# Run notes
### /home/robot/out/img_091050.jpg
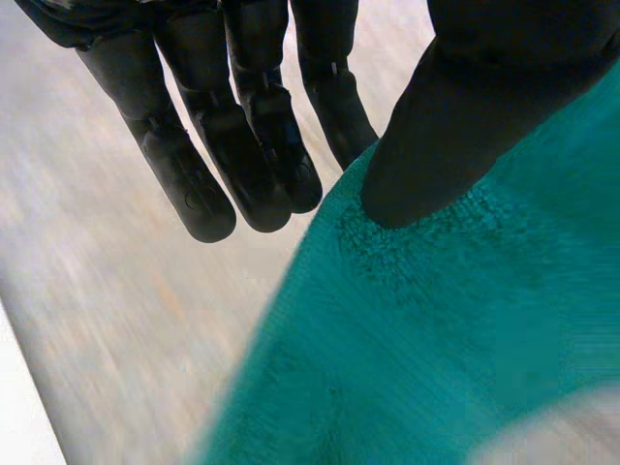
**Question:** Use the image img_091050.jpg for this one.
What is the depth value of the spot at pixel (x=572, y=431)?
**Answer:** Roughly 19.6 inches from the viewpoint.

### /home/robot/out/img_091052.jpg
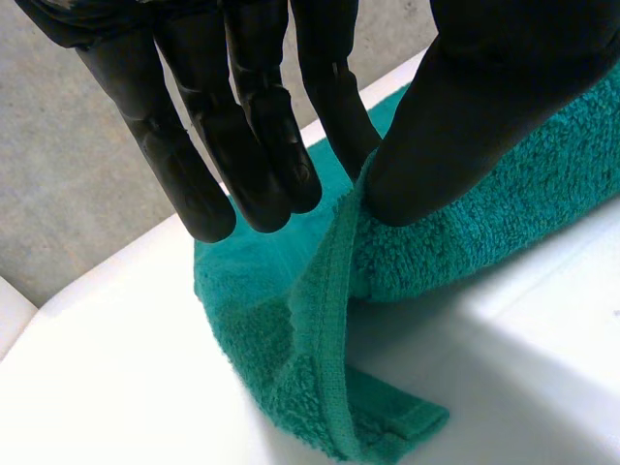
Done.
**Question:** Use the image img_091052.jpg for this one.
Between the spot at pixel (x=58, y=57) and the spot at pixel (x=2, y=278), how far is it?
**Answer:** Somewhere around 12.8 inches.

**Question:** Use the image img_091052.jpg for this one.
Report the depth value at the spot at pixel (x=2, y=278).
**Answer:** Around 21.6 inches.

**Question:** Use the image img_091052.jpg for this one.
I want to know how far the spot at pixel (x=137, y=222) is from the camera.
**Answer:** Looks like 23.6 inches.

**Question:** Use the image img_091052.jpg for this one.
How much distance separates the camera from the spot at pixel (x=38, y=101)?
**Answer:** It's about 20.3 inches away.

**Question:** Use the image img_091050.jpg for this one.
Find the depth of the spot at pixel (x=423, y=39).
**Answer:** It's about 28.7 inches away.

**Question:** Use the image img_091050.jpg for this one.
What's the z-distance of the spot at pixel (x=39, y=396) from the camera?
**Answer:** Looks like 22.0 inches.

